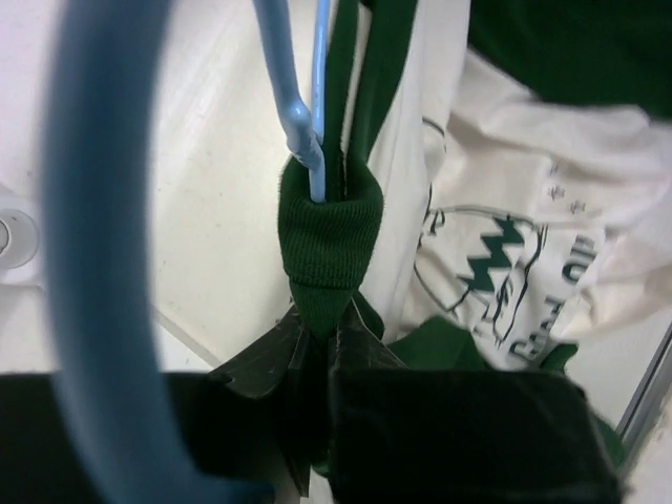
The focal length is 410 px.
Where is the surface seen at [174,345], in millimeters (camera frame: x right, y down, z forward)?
(-106, 57, 263)

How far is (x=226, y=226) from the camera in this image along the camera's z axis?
0.281 m

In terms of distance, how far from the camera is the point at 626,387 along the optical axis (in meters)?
0.298

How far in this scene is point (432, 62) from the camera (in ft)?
0.794

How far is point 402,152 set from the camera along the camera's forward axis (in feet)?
0.769

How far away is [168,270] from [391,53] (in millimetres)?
196

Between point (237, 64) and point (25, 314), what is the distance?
0.731ft

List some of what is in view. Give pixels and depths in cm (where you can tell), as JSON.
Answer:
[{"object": "ribbed collar", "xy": [328, 236], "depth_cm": 11.9}, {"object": "hanger", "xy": [318, 95]}]

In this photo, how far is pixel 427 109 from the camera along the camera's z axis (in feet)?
0.800

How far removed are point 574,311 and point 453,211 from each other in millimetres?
114

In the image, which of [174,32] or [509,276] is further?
[174,32]

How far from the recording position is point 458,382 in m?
0.034

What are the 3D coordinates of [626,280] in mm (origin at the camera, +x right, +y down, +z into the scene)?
(203, 16, 286)

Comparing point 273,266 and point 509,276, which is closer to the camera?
point 509,276

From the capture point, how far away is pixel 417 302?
10.13 inches

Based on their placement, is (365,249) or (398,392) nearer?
(398,392)

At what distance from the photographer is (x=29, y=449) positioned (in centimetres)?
3.1

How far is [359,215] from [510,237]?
0.495 ft
